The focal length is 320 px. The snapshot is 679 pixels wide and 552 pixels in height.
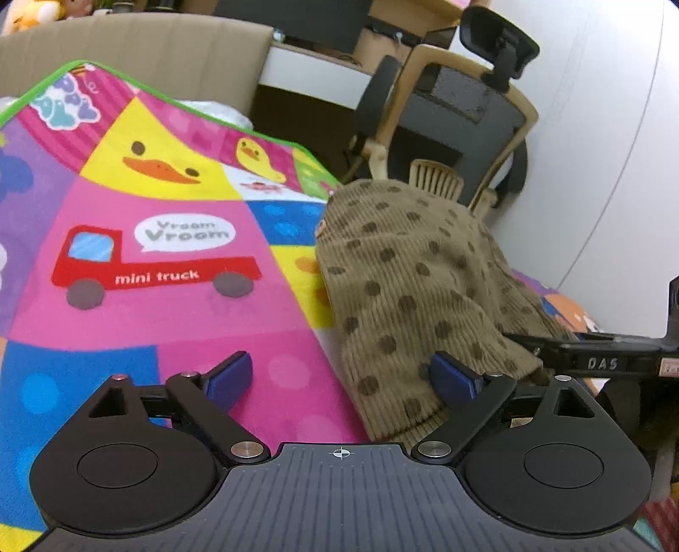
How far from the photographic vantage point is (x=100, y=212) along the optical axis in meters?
0.203

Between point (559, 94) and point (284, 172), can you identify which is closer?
point (284, 172)

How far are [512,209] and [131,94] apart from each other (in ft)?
3.634

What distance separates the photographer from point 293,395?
0.491 feet

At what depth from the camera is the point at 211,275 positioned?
20.2 centimetres

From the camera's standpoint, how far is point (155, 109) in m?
0.359

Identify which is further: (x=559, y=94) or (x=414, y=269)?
(x=559, y=94)

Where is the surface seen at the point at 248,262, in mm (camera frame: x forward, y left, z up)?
(228, 67, 14)

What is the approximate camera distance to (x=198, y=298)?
0.181 meters

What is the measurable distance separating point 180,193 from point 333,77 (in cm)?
98.2

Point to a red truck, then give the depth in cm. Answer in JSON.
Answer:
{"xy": [157, 272], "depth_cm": 18.5}

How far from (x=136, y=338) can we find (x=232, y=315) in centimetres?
6.0

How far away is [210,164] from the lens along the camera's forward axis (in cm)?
39.3

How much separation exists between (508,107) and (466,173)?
26.5cm

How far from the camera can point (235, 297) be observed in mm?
193

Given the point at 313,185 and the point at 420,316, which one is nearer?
the point at 420,316

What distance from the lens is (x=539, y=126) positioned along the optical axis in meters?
0.838

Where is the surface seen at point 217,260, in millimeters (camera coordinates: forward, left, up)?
(219, 90, 16)

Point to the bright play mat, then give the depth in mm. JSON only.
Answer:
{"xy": [127, 306], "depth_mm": 154}
